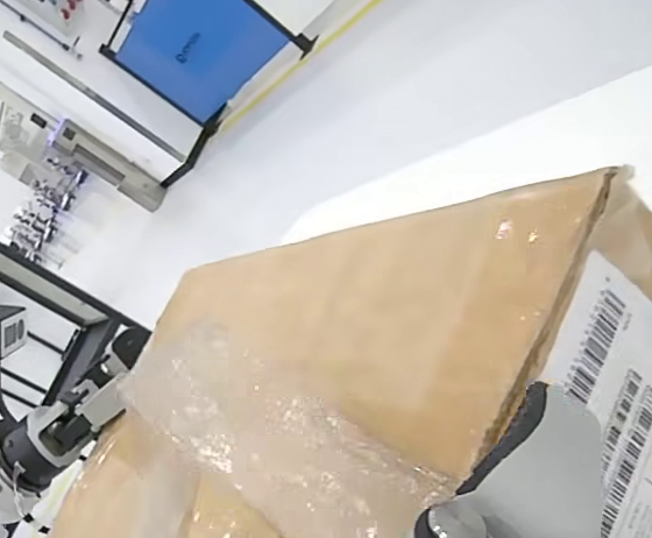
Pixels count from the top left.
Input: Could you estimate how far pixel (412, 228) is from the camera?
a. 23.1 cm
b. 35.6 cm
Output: a.
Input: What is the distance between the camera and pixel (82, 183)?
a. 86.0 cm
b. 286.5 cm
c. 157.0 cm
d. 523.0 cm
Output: d.
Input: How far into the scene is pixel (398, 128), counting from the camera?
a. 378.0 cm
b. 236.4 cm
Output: b.
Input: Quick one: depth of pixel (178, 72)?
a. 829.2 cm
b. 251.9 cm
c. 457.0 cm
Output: c.
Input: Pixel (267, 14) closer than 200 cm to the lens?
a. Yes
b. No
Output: b.
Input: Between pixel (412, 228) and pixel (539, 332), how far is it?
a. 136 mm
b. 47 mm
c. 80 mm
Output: c.
